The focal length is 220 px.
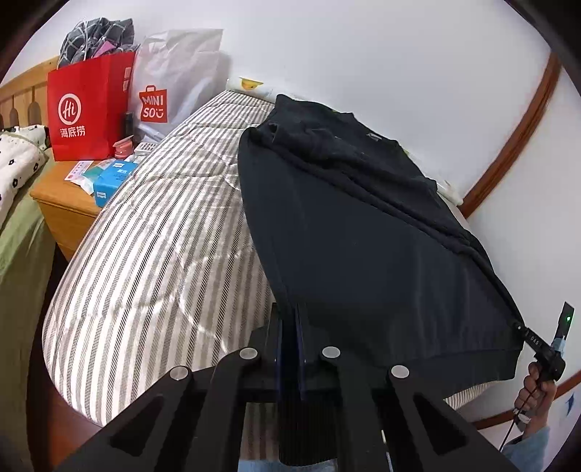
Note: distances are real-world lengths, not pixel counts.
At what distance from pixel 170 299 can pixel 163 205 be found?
9.0cm

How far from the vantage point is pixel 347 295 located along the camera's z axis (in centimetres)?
16.7

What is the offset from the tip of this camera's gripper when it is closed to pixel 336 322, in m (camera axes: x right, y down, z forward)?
(0.035, 0.016, 0.020)

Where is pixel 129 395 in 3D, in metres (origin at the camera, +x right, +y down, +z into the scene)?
(-0.090, 0.083, 0.084)

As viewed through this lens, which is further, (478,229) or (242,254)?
(478,229)

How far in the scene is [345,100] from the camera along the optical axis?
1.647 feet

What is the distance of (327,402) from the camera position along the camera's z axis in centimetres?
6.2

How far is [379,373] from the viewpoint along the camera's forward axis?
6.6cm

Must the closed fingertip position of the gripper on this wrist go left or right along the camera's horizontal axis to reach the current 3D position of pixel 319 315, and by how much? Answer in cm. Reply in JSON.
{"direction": "right", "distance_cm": 2.3}

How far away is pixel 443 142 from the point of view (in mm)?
559

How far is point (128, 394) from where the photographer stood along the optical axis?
0.084 meters

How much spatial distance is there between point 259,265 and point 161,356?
101 millimetres

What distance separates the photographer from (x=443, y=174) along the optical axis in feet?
2.109

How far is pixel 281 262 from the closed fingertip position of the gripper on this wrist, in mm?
39

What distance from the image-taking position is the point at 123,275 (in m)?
0.125

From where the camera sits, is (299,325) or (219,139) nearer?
(299,325)

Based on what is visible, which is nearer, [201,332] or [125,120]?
[201,332]

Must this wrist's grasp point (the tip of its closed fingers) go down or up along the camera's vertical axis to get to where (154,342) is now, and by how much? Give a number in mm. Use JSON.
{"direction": "down", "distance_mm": 21}

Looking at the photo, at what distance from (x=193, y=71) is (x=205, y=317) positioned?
0.533 metres

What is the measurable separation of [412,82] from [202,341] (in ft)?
2.507

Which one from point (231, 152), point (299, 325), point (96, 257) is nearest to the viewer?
point (299, 325)

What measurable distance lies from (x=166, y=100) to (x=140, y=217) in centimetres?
40.8

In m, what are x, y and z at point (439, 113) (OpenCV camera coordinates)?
(0.495, -0.446, 0.494)

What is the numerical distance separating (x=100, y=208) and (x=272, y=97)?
46.4 centimetres

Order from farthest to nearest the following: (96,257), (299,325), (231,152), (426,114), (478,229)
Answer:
(478,229) → (426,114) → (231,152) → (96,257) → (299,325)

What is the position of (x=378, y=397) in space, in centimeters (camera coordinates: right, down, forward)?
(3.2, 5.0, 6.0)

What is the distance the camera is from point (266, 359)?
7.3 cm
